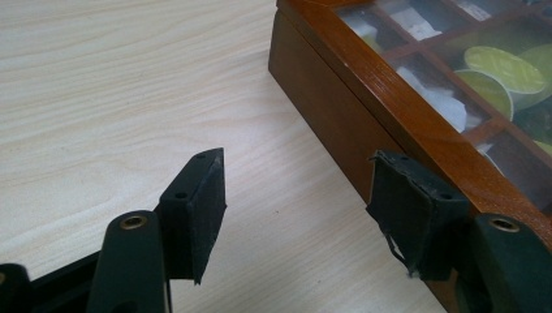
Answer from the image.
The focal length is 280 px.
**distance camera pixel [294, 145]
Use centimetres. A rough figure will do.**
Approximately 19cm

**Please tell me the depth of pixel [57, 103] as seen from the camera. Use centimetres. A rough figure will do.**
Approximately 18cm

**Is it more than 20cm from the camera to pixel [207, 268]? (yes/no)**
No

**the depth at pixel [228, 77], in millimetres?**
Approximately 212mm

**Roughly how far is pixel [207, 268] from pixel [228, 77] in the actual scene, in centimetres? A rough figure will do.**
Approximately 14cm

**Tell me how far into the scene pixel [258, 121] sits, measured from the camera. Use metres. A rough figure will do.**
Approximately 0.19m

